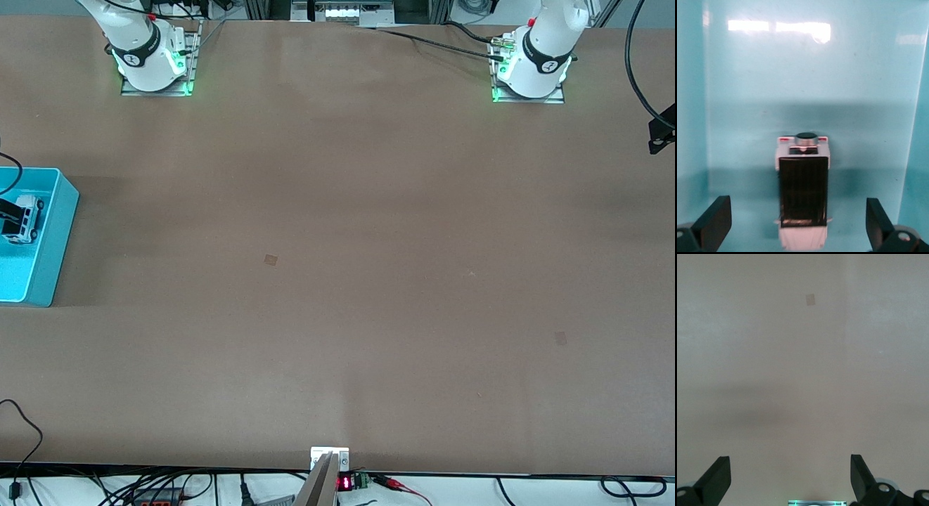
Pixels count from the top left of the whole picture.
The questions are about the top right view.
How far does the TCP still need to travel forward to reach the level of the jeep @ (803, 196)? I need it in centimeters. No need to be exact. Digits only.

4

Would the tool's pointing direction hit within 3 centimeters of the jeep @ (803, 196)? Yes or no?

yes

